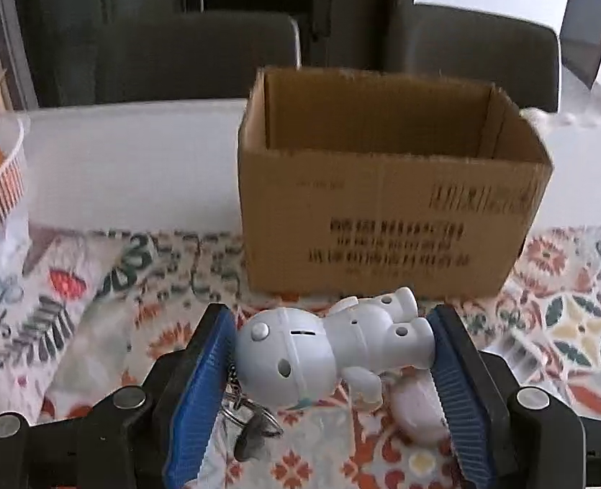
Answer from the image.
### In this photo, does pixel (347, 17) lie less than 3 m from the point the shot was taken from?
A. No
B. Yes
B

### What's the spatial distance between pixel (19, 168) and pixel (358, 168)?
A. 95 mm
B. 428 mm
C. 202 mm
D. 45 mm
B

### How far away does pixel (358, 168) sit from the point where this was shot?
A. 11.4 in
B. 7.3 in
A

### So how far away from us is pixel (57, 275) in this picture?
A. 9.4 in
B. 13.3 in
B

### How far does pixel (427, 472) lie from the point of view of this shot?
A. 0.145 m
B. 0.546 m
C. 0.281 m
C

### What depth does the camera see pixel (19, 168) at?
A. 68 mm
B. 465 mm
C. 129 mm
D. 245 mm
B

